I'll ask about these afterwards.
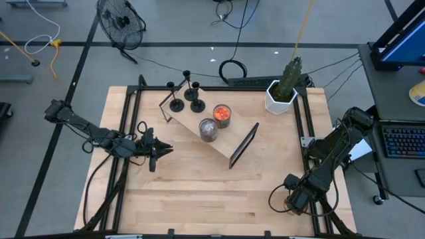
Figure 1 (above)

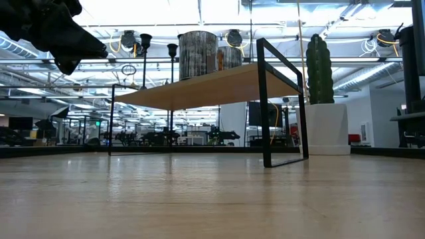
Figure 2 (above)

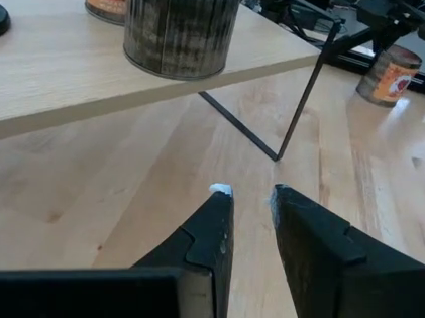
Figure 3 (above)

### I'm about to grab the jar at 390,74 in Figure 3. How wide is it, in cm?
6.5

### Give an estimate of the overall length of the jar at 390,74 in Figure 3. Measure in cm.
10.4

